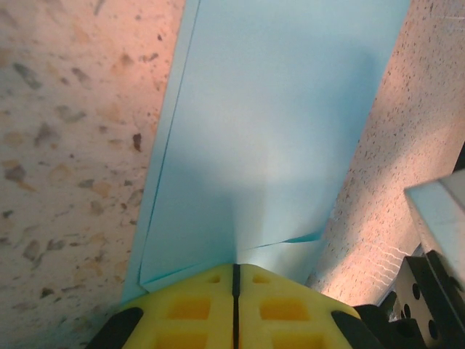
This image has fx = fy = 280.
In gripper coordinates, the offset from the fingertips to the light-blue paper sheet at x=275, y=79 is 0.01 meters to the right, 0.06 meters up and 0.01 meters forward.
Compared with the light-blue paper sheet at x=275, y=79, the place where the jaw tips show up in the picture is lower.
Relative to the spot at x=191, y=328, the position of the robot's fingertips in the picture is higher.
